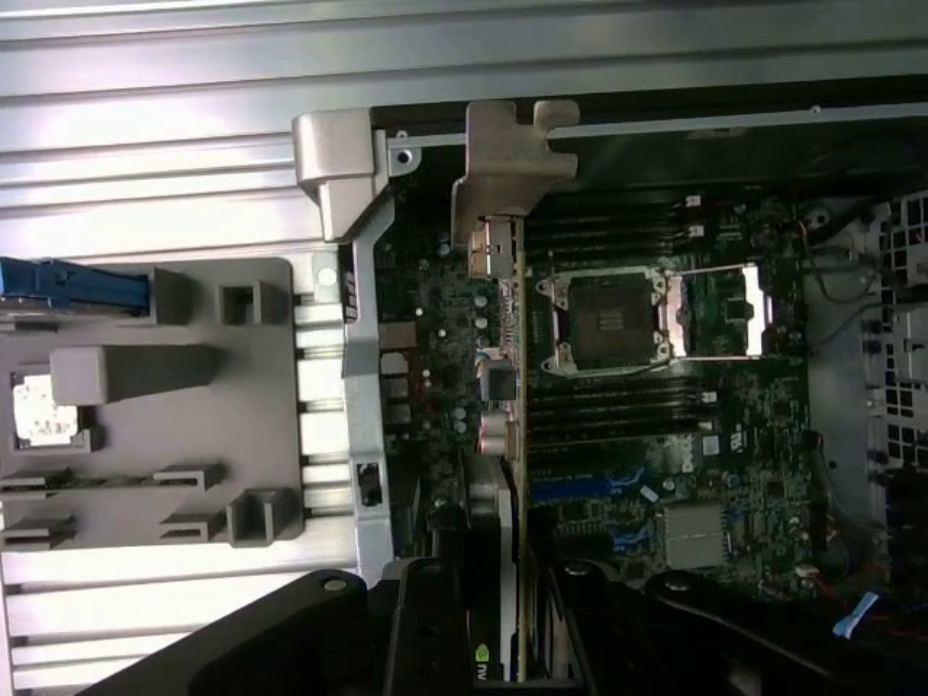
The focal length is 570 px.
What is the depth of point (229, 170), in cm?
42.0
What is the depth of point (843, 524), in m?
0.42
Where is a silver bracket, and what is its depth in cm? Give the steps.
Location: (511, 170)
Endpoints: (465, 171), (574, 175)
Span in pixels = √((574 − 465)² + (175 − 171)²) = 109 px
Physical span ≈ 2.5 cm
Depth = focal length × physical span ÷ span in pixels = 570 × 2.5 ÷ 109 = 13.1 cm
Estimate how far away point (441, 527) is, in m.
0.14
